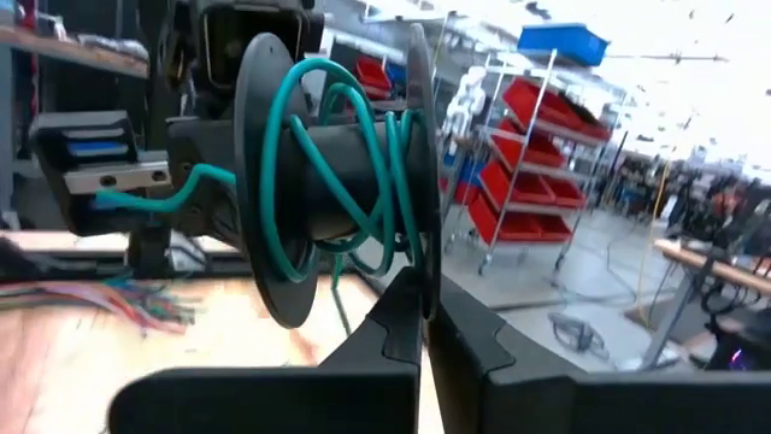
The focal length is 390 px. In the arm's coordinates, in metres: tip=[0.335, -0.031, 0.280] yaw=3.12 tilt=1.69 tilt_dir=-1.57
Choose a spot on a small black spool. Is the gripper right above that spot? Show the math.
Small black spool: at (311, 217)
Spot straight below the gripper: below the picture
Offset right in the picture ≈ -0.035 m
Offset up in the picture ≈ 0.011 m
Picture right, in the arm's axes = (cos(yaw), sin(yaw)) = (cos(3.12), sin(3.12)) = (-1.000, 0.022)
Picture up, in the arm's axes = (-sin(yaw), cos(yaw)) = (-0.022, -1.000)
Move = offset right × picture right + offset up × picture up = -0.035 × (-1.000, 0.022) + 0.011 × (-0.022, -1.000) = (0.035, -0.012) m
Target = tip + move = (0.335, -0.031) + (0.035, -0.012) = (0.370, -0.043) m
Length of the move = √(0.035² + (-0.012)²) = 0.037 m
Lined up (within 0.02 m)? 0.037 ≥ 0.02, so no
